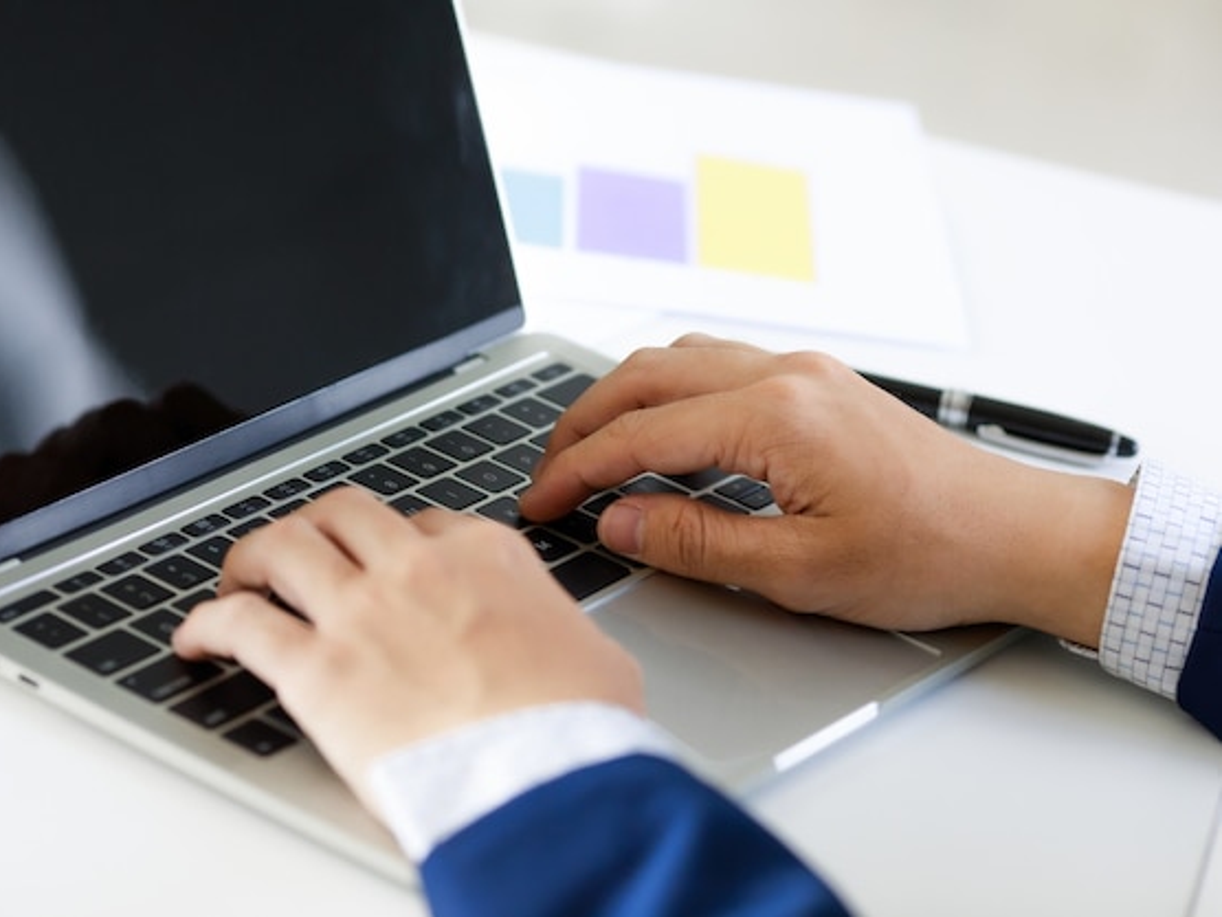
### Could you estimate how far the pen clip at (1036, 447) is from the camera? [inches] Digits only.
37.9

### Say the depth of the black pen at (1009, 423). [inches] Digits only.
37.9

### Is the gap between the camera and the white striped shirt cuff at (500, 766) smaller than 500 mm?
No

